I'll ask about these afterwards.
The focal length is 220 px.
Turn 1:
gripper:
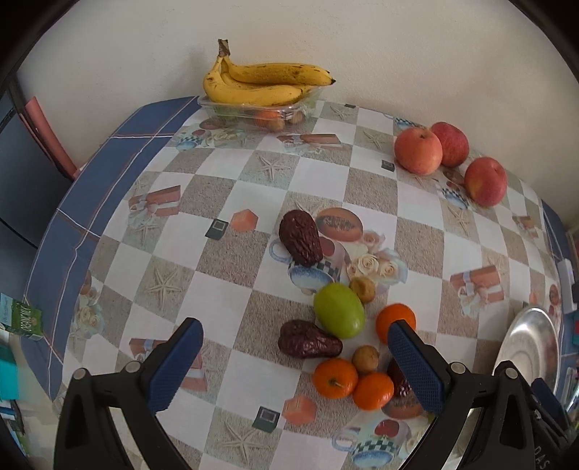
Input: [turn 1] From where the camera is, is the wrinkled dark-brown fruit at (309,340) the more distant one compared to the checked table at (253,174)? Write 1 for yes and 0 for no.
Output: 0
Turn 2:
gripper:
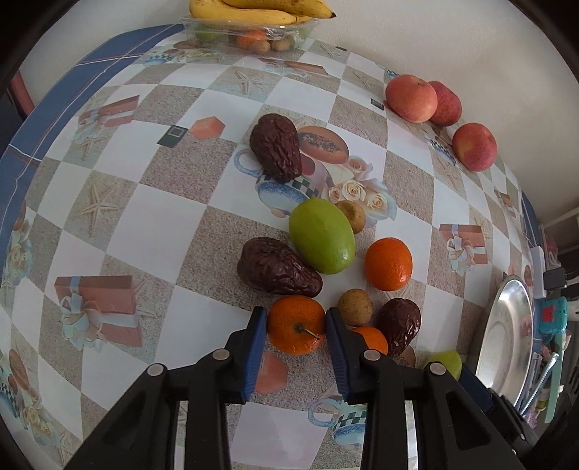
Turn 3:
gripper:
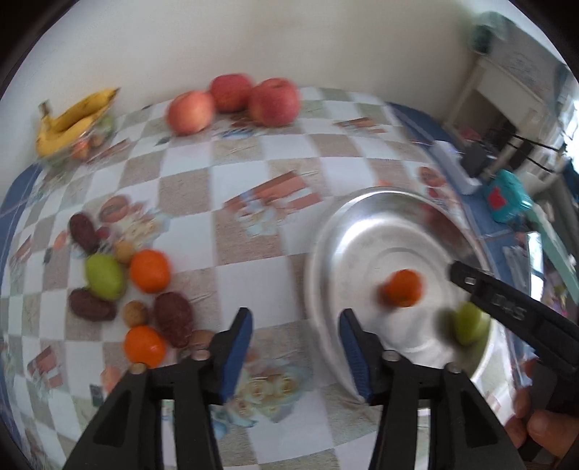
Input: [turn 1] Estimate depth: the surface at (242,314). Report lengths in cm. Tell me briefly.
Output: 20 centimetres or so.
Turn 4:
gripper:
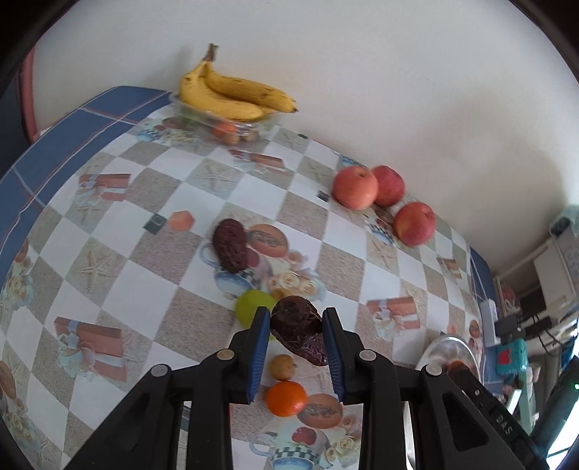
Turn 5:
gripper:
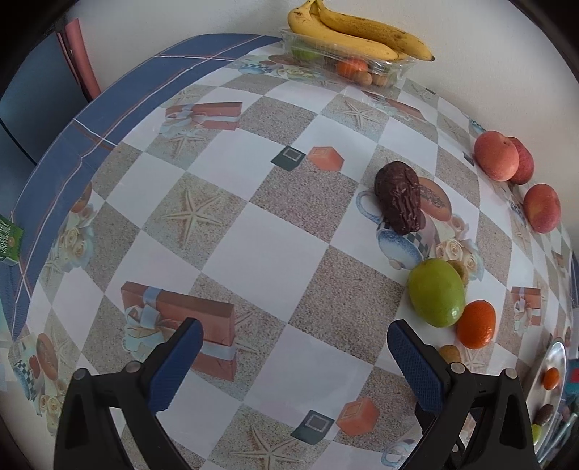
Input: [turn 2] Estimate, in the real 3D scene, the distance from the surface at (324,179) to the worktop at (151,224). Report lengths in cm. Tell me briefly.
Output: I get 14 centimetres.
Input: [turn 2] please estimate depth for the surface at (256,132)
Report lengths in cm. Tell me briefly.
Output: Roughly 14 centimetres from the viewpoint.
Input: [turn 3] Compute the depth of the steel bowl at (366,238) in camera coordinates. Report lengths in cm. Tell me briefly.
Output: 23 centimetres from the camera.
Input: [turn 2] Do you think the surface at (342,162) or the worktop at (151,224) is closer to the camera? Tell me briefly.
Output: I'd say the worktop at (151,224).
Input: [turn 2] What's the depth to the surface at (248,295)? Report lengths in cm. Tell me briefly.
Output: Close to 14 centimetres.
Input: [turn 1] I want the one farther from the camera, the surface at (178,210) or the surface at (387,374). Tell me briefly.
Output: The surface at (178,210) is more distant.
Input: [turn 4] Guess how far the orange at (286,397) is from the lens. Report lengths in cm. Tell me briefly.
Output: I'd say 16 centimetres.
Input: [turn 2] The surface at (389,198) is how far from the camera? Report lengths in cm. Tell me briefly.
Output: It's 19 centimetres away.
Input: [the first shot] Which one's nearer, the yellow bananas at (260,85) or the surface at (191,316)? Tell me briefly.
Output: The surface at (191,316) is closest.
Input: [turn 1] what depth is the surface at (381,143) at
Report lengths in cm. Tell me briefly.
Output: Approximately 30 centimetres.
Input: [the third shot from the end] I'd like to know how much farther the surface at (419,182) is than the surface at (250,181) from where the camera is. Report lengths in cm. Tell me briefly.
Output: 4 centimetres.
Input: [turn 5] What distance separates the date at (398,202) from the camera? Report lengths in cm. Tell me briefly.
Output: Somewhere near 14 centimetres.
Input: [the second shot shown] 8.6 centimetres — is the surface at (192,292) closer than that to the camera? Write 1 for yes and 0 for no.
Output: 0
